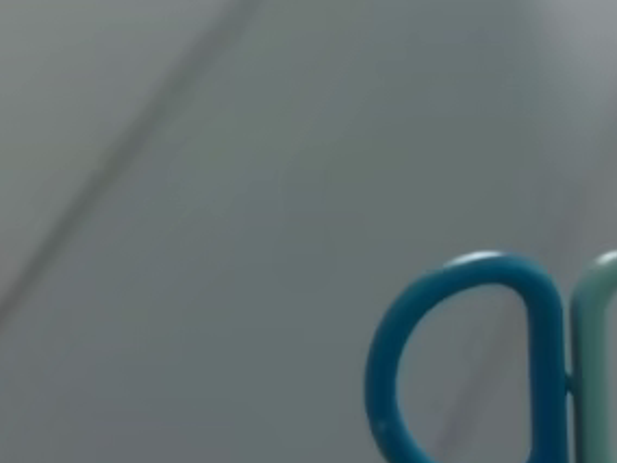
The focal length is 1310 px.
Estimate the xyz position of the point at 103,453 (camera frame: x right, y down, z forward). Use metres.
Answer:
(-0.115, 0.124, 0.744)

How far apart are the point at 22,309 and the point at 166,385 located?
16.8cm

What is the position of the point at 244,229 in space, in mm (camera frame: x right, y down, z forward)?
(-40, -1, 816)

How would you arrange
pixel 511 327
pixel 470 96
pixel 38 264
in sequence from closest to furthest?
pixel 511 327
pixel 470 96
pixel 38 264

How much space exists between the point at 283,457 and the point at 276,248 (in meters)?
0.156

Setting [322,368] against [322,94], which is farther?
[322,94]

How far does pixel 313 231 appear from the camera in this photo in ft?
2.554

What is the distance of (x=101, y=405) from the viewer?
0.773m

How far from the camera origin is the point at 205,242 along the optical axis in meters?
0.827

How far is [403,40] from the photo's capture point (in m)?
0.864

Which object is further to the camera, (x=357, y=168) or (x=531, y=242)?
(x=357, y=168)

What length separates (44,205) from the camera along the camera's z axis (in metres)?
0.897

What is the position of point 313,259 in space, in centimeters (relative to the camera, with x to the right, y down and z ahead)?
(0.3, 1.6, 76.2)

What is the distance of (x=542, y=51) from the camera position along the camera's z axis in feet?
2.572

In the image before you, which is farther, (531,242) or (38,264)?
(38,264)

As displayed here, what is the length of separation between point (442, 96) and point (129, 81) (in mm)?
244

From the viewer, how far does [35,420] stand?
796mm

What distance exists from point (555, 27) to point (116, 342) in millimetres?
327

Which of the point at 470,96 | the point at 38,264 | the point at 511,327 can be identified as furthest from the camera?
the point at 38,264

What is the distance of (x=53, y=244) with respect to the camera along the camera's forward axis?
895 mm

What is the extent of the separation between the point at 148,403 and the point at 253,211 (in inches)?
5.57

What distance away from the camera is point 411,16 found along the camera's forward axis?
0.878 m

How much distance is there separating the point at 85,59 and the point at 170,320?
21.7 cm
